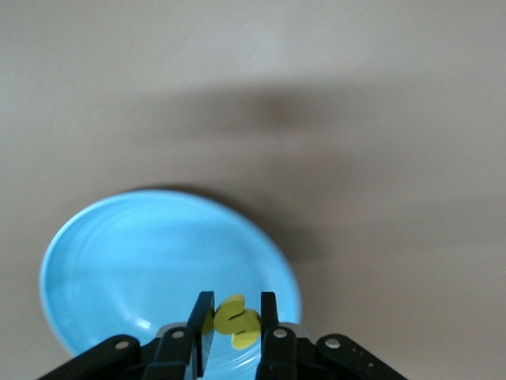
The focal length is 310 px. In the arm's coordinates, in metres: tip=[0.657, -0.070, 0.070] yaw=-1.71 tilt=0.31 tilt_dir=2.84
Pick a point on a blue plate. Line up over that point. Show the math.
Blue plate: at (127, 268)
Spot straight below the gripper: (236, 309)
Error right in the image ≈ -0.094 m
Error up in the image ≈ -0.026 m, ignoring height (the point only appears above the landing spot because of the viewpoint)
Image right, in the arm's axes = (cos(yaw), sin(yaw)) = (cos(-1.71), sin(-1.71)) = (-0.139, -0.990)
Image up, in the arm's axes = (-sin(yaw), cos(yaw)) = (0.990, -0.139)
Move = error right × image right + error up × image up = -0.094 × (-0.139, -0.990) + (-0.026) × (0.990, -0.139) = (-0.013, 0.097) m
Goal = tip + move = (0.657, -0.070) + (-0.013, 0.097) = (0.644, 0.027) m
Length of the move = √((-0.013)² + 0.097²) = 0.098 m
Lined up to begin with (within 0.02 m)? 0.098 ≥ 0.02, so no
